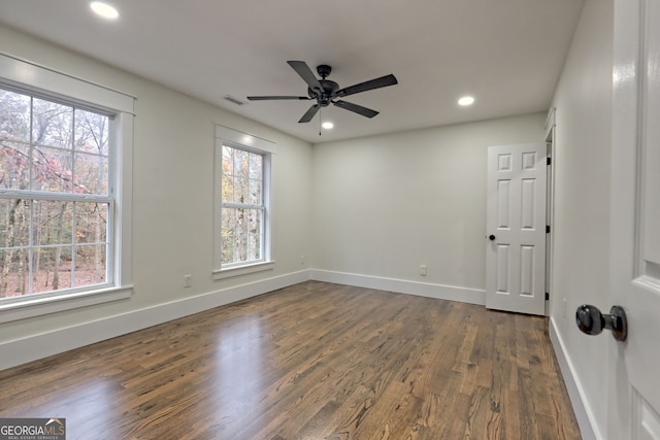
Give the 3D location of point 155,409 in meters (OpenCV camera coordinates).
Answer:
(-1.03, 1.12, 1.77)

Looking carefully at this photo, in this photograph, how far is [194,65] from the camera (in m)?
2.75

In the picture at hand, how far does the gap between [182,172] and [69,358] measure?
197 centimetres

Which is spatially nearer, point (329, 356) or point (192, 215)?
point (329, 356)

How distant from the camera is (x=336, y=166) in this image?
17.4ft

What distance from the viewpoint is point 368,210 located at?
196 inches

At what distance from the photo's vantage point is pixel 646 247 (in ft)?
1.79

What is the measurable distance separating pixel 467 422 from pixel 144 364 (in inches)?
89.9

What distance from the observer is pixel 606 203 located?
4.52ft

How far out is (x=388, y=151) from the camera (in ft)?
15.7

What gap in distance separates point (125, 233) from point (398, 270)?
360 centimetres

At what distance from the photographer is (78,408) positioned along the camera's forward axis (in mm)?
1765

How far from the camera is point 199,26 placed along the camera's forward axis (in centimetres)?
219

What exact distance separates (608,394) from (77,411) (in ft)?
8.06

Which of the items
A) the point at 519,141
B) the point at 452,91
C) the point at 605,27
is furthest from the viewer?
the point at 519,141

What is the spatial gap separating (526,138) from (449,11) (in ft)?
8.27

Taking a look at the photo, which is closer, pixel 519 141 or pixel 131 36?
pixel 131 36

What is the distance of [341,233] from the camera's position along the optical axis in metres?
5.23

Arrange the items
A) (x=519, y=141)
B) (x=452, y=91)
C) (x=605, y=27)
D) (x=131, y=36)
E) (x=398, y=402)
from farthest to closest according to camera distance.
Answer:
(x=519, y=141) → (x=452, y=91) → (x=131, y=36) → (x=398, y=402) → (x=605, y=27)

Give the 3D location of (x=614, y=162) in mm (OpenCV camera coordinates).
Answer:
(637, -129, 673)

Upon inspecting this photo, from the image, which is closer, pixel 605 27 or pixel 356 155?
pixel 605 27

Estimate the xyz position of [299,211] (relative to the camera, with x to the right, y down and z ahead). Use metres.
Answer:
(-0.54, -0.15, 5.29)

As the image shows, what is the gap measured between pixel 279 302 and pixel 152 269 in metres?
1.61
